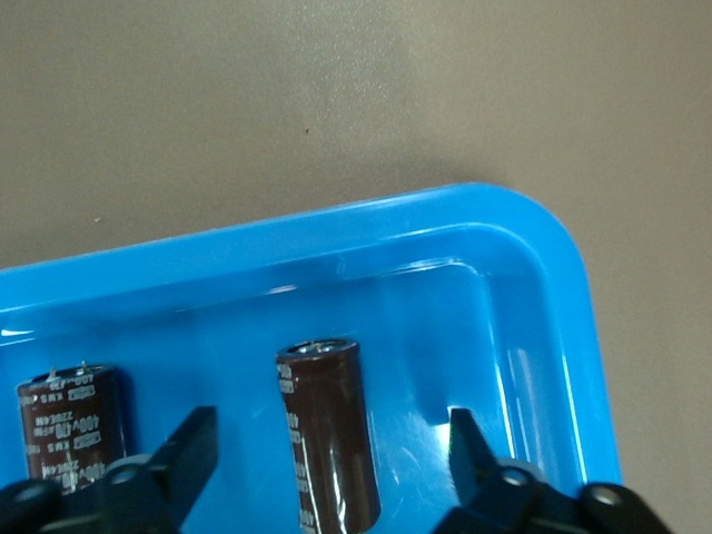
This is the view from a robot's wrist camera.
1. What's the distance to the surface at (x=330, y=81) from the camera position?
16.6 centimeters
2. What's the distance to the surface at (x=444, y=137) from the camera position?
16.6 centimeters
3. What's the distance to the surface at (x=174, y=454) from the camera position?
12.0 centimeters
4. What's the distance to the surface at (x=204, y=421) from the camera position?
14.1 centimeters
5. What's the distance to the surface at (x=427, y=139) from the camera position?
16.6 centimeters
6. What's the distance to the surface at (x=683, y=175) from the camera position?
16.4 centimeters
